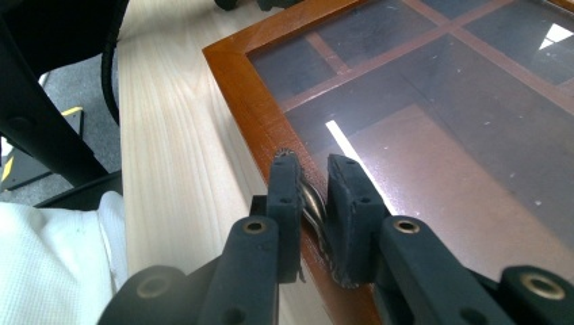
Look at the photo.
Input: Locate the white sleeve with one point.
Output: [46, 257]
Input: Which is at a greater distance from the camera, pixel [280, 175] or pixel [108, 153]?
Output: pixel [108, 153]
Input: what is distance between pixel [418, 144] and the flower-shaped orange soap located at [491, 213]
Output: no flower-shaped orange soap in view
